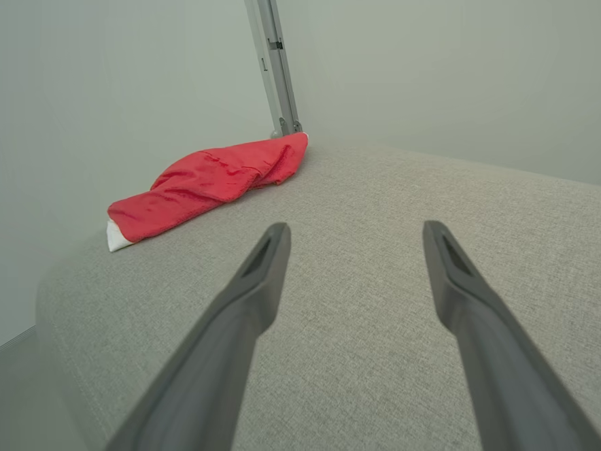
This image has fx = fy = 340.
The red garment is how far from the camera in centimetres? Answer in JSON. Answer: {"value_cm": 43.7}
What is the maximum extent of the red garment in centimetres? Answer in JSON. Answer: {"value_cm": 29.4}
